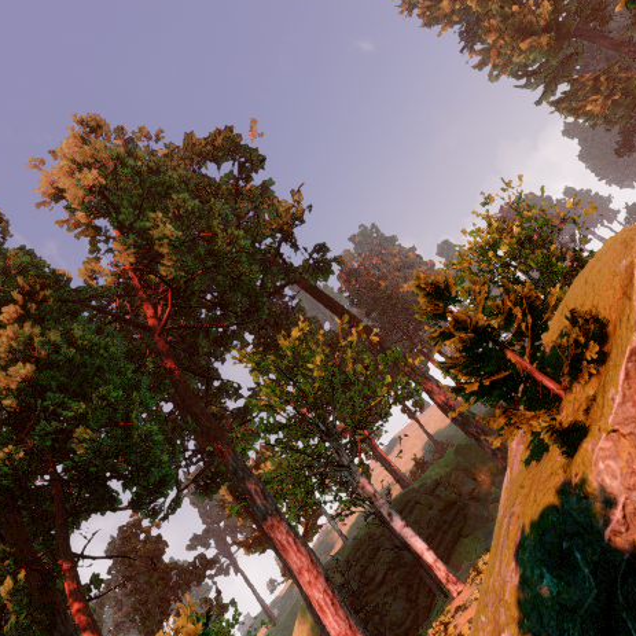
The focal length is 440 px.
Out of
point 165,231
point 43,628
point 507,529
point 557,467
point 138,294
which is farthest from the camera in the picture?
point 138,294

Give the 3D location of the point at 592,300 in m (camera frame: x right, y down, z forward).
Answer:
(5.28, -0.35, 7.96)

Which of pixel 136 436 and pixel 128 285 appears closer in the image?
pixel 136 436

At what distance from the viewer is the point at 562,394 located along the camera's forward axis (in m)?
7.62

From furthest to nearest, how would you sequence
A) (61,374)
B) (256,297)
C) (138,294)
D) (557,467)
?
(256,297), (138,294), (61,374), (557,467)

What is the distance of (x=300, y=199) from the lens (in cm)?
3058

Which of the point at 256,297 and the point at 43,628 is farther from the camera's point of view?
the point at 256,297

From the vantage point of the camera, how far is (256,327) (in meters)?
43.8

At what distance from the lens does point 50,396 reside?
1854 cm

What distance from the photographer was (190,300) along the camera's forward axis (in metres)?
31.5

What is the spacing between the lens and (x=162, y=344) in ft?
84.0

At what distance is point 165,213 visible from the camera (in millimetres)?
31311

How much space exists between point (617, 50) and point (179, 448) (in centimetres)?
6659

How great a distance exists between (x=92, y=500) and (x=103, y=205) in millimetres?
18095

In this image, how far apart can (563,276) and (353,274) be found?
40.5 metres

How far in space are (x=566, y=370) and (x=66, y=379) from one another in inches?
759

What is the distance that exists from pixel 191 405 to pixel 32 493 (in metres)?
7.09

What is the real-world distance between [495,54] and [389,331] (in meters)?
42.0

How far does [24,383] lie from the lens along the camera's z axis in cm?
1735

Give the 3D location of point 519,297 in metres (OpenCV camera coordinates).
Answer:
(3.86, -0.41, 8.02)

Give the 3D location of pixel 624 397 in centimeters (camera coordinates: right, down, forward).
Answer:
(415, 107, 563)

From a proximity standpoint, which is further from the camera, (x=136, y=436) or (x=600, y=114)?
(x=600, y=114)

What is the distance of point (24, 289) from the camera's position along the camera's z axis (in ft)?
78.4
